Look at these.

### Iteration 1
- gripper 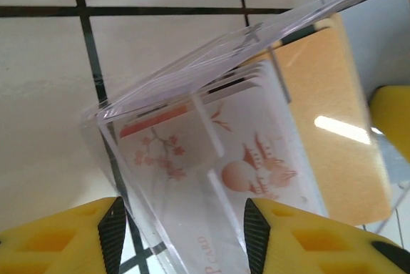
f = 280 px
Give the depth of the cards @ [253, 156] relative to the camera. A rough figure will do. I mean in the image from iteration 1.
Estimated at 95 mm.

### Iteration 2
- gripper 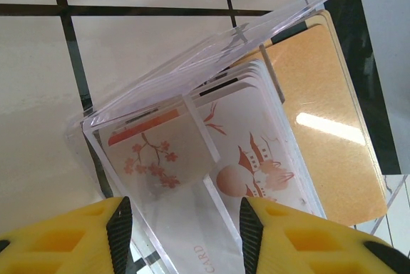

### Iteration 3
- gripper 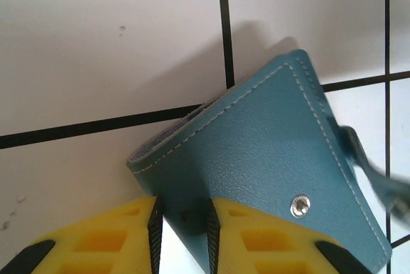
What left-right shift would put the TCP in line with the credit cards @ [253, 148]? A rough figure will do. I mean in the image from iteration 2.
Looks like 22 mm to the right.
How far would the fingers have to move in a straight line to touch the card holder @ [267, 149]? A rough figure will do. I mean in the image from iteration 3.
About 35 mm from the card holder @ [267, 149].
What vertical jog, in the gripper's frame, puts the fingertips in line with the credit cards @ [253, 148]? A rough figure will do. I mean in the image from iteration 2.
The credit cards @ [253, 148] are 20 mm up.
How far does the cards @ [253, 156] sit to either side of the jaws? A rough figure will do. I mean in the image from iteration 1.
Something like 23 mm to the right.
